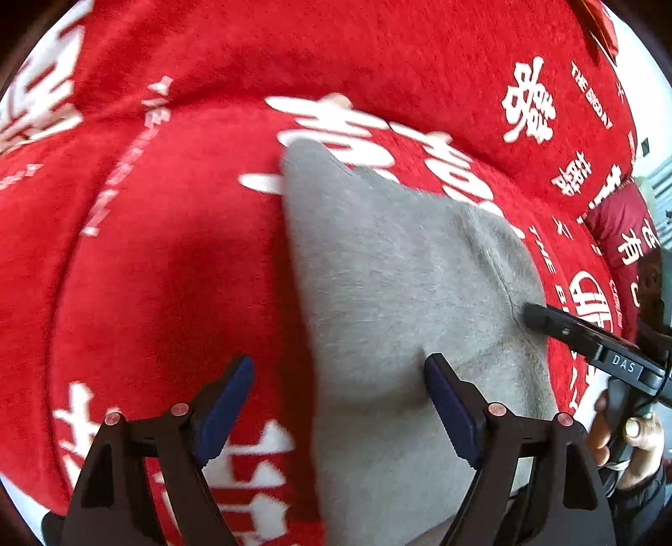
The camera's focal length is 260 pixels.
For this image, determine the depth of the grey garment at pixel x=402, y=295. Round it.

Around 0.13 meters.

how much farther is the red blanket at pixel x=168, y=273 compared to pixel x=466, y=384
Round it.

Around 0.05 meters.

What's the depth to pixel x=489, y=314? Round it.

Around 0.14 meters.

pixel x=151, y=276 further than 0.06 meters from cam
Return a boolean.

True

